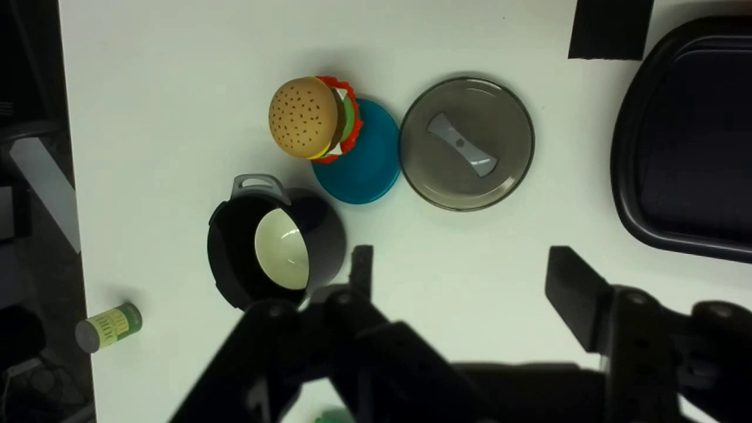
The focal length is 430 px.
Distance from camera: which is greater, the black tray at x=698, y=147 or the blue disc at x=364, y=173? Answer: the blue disc
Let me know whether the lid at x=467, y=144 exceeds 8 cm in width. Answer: yep
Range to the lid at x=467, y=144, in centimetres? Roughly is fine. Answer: 37 cm
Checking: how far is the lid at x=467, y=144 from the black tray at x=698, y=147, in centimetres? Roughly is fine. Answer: 17 cm
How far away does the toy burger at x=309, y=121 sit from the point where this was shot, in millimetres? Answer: 363 mm
